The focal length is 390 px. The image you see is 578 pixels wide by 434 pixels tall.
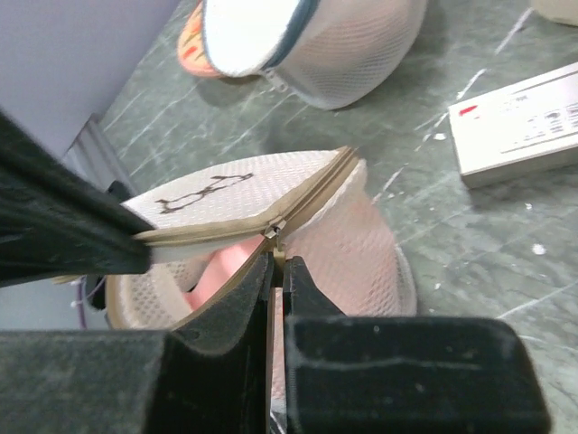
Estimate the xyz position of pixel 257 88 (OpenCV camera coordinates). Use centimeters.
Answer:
(-3.6, -14.9, 45.4)

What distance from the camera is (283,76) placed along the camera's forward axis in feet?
1.04

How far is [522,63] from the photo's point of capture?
28.8 centimetres

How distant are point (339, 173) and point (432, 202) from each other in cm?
15.2

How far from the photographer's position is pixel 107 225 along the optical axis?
13.0 centimetres

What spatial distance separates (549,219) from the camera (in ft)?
0.82

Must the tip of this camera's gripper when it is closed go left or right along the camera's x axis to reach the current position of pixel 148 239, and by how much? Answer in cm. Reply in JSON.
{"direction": "left", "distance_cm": 4.8}

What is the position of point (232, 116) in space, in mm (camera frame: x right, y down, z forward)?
(-67, -119, 465)

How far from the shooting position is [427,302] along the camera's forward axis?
0.910 feet

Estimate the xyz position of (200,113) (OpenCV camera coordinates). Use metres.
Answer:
(-0.114, -0.132, 0.504)

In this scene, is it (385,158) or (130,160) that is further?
(130,160)

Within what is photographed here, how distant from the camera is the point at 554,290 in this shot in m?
0.24

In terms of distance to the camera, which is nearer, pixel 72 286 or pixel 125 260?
pixel 125 260

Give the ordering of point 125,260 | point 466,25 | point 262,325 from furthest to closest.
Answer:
point 466,25 → point 125,260 → point 262,325

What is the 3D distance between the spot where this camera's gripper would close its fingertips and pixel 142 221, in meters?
0.05

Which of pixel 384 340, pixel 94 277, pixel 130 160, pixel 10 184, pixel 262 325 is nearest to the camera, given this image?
pixel 384 340

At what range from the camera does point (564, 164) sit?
0.806 ft

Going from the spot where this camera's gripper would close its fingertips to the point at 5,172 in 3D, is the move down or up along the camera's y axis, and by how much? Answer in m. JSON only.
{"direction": "up", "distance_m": 0.030}

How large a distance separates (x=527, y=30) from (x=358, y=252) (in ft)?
0.81

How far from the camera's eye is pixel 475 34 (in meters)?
0.32

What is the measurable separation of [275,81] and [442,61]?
5.73 inches

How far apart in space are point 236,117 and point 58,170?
35.4 centimetres

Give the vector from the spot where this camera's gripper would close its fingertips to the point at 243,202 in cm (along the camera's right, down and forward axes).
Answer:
(-1.8, -2.4, 2.1)

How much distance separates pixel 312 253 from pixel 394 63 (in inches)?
9.12

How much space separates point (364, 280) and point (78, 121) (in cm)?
65.3

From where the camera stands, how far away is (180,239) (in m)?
0.14

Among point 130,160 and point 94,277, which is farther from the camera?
point 130,160
